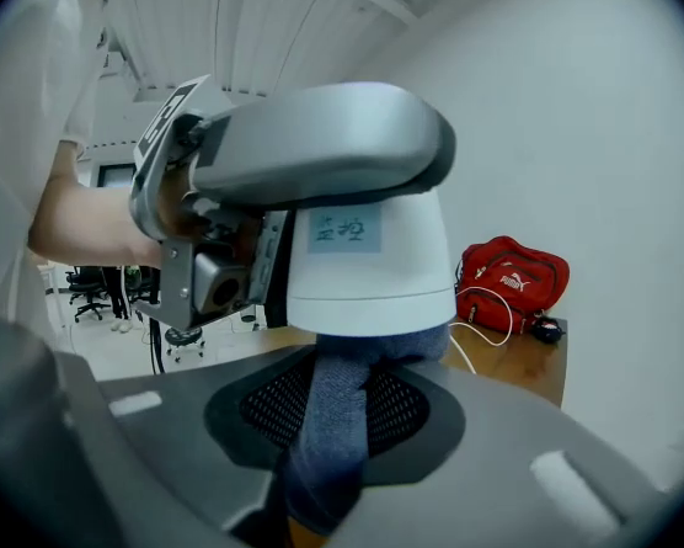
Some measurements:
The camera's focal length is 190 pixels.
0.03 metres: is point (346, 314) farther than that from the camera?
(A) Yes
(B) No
A
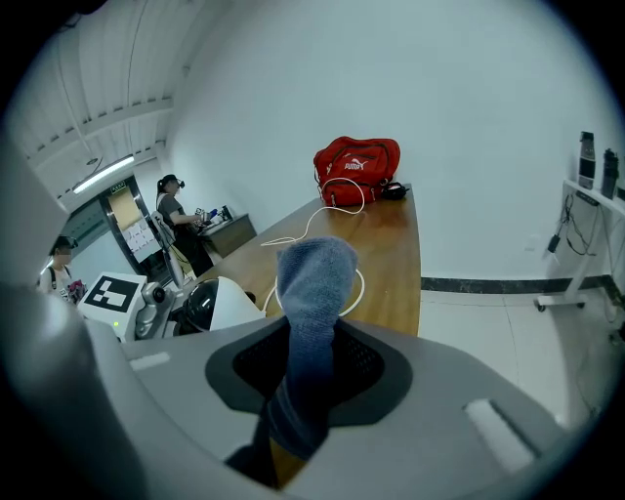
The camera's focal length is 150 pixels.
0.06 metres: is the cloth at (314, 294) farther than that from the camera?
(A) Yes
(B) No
A
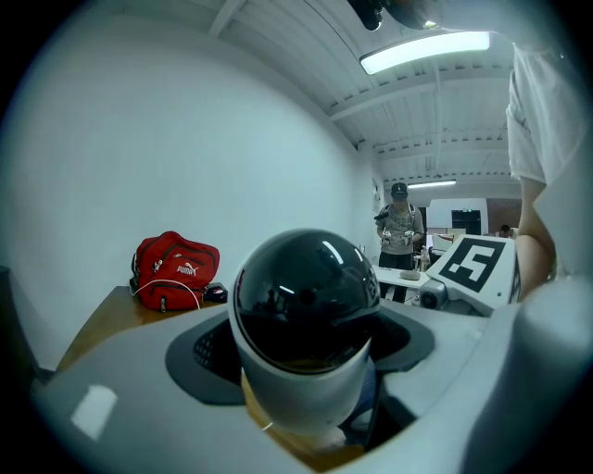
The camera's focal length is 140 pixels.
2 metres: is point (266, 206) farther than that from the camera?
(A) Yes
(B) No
B
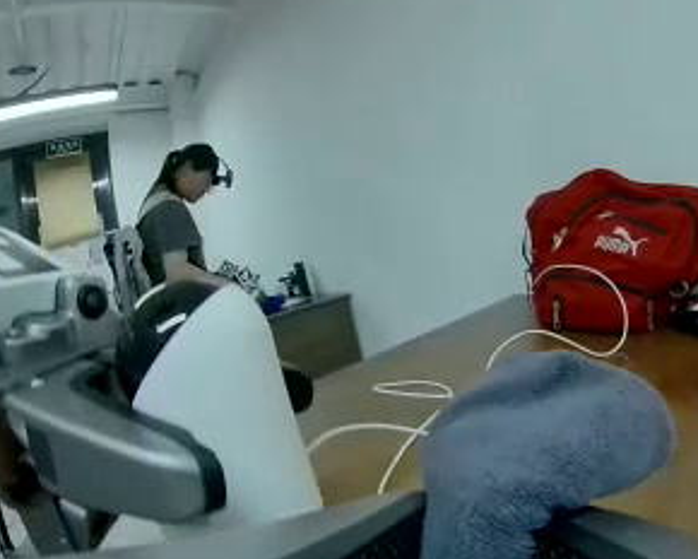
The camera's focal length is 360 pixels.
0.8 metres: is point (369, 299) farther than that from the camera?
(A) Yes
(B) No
A
